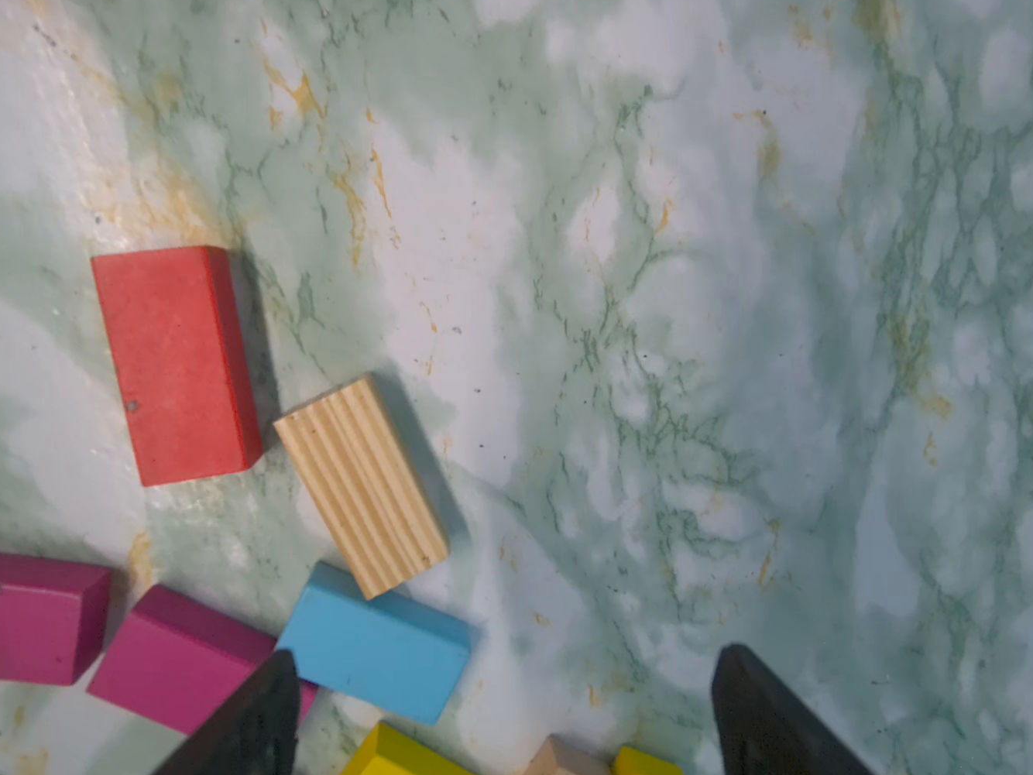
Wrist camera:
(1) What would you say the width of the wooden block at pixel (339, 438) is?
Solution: 3.0cm
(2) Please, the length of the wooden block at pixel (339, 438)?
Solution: 5.9cm
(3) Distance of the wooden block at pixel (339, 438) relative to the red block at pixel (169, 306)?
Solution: 5.6cm
